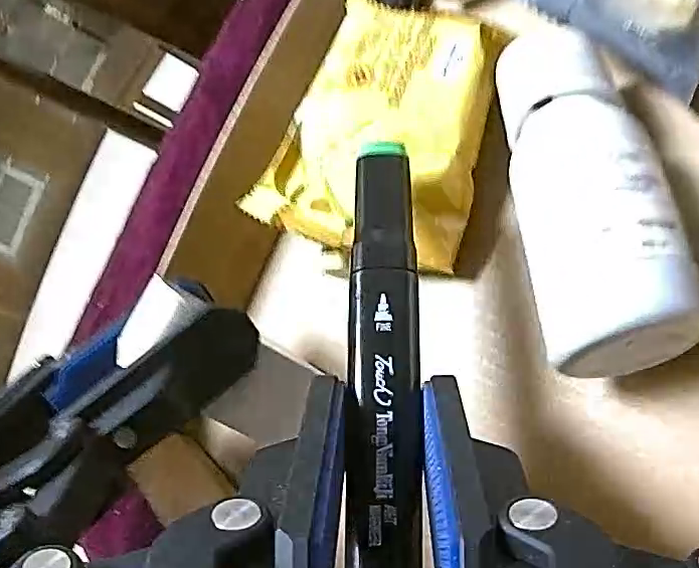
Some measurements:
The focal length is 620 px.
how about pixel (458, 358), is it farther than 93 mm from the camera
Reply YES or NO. YES
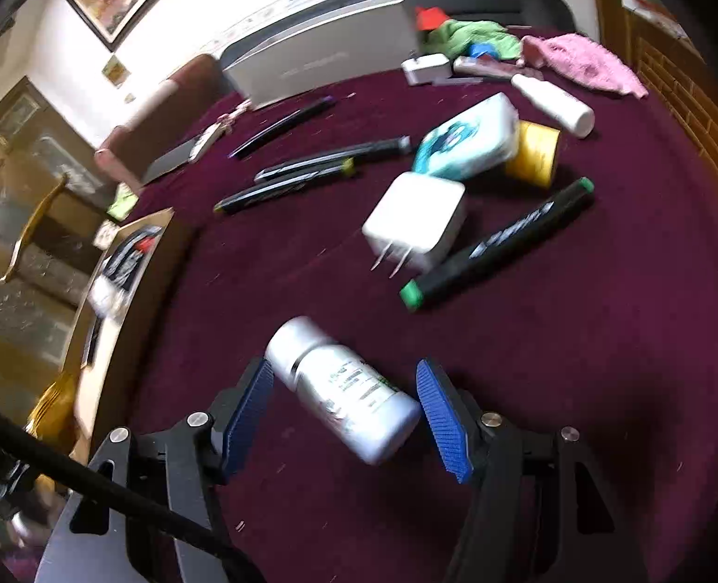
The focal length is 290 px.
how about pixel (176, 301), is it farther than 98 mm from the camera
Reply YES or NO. YES
